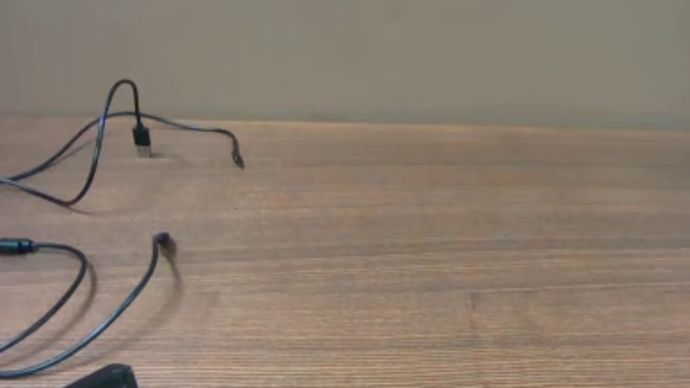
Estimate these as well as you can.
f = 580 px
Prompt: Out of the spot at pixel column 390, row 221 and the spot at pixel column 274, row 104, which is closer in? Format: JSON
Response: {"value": "spot at pixel column 390, row 221"}

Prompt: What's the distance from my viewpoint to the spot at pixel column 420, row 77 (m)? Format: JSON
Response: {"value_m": 0.611}

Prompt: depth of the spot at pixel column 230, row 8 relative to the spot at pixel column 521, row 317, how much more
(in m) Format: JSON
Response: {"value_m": 0.234}

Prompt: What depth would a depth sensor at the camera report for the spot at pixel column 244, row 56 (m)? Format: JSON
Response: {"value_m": 0.612}

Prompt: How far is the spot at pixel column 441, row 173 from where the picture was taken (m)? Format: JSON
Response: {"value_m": 0.522}

